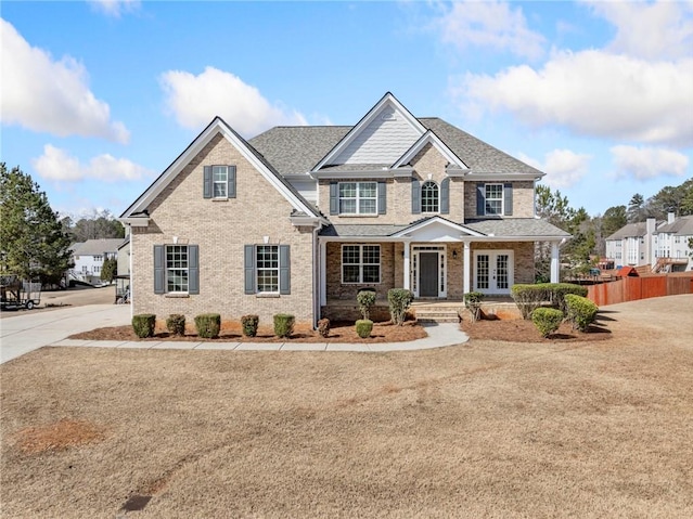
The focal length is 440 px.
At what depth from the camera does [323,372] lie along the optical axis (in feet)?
36.4

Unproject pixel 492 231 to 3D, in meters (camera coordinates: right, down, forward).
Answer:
(6.69, -1.29, 20.15)

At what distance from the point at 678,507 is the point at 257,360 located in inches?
378

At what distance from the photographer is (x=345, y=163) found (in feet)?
70.2

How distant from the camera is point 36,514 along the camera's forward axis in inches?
199

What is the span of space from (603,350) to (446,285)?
838cm

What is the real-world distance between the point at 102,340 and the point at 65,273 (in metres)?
49.3

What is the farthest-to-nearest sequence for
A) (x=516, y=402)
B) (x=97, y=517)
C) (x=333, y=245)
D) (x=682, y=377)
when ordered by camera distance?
(x=333, y=245), (x=682, y=377), (x=516, y=402), (x=97, y=517)

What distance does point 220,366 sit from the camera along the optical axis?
38.4 feet

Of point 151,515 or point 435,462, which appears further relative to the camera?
point 435,462

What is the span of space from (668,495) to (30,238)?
55.2 metres

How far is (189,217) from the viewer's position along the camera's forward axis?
16.7 meters

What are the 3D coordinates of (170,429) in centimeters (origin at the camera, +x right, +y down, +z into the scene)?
(-296, 287, 745)

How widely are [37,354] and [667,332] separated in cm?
2172

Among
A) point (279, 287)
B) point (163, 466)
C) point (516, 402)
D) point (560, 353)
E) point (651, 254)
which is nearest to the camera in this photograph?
point (163, 466)

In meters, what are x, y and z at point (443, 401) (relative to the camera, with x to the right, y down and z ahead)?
(1.95, 2.87, 8.91)

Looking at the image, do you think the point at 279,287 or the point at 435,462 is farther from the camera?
the point at 279,287

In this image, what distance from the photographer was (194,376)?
10740 millimetres

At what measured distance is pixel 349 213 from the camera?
21280 millimetres

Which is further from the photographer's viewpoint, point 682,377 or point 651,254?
point 651,254

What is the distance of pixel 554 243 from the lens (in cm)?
1992

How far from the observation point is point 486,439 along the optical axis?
710cm

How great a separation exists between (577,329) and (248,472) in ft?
47.0
